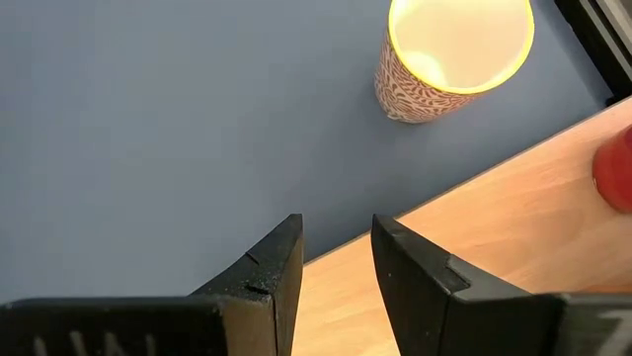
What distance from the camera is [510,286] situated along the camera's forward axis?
0.06m

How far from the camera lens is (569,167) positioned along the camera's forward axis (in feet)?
0.79

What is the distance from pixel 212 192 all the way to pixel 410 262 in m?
0.24

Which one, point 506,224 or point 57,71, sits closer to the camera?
point 506,224

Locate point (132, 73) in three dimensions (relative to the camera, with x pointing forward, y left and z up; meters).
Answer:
(0.297, 0.171, 0.098)

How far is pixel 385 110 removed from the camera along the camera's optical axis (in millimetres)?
280

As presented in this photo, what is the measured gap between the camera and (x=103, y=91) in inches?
11.61

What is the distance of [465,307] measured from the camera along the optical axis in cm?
5.2

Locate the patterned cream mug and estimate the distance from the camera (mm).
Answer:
(449, 54), 260 mm

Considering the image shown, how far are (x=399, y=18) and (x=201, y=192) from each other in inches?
8.14

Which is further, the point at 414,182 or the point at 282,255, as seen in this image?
the point at 414,182

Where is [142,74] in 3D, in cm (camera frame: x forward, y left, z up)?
(29.7, 16.1, 9.7)

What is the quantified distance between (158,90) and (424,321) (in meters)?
0.30

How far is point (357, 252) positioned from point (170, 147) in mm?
189

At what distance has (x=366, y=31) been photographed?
0.989ft

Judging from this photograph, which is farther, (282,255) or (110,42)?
(110,42)

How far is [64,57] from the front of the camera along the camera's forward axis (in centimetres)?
29.9

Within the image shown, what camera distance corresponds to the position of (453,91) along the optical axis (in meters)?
0.18
